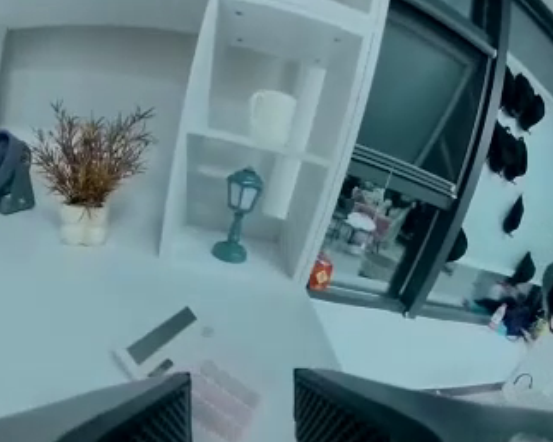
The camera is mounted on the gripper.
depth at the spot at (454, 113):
49.3 in
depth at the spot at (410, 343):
47.6 in
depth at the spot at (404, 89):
45.7 in
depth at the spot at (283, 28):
17.7 in
